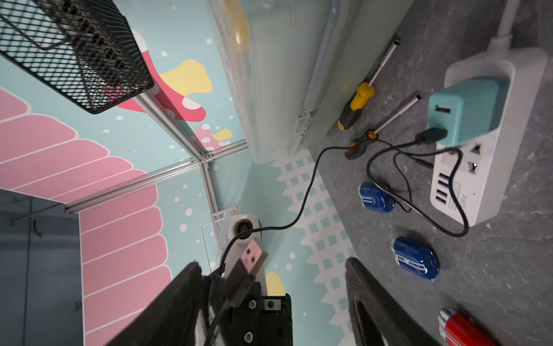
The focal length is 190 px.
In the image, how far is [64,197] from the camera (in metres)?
0.715

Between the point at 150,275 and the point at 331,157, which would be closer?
the point at 331,157

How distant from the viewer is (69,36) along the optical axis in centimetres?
18.2

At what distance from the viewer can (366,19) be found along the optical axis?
0.684ft

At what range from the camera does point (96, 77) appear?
0.218 meters

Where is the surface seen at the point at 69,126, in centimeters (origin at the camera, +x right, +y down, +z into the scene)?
(-50.4, -9.4, 48.0)

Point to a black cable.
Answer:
(426, 137)

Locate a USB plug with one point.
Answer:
(248, 260)

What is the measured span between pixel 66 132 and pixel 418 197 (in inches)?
31.06

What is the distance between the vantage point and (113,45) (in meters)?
0.204

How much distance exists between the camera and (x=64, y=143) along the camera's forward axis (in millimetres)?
516

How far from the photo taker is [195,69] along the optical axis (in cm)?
46.3

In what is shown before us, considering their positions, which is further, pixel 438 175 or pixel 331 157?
pixel 331 157

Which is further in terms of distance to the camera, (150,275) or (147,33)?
(150,275)

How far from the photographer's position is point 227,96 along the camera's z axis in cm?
58.1

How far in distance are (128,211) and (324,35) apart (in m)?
0.899

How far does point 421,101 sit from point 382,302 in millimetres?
270

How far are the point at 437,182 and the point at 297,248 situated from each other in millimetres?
562

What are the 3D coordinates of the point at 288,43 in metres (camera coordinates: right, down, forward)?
(0.018, -0.126, 0.210)
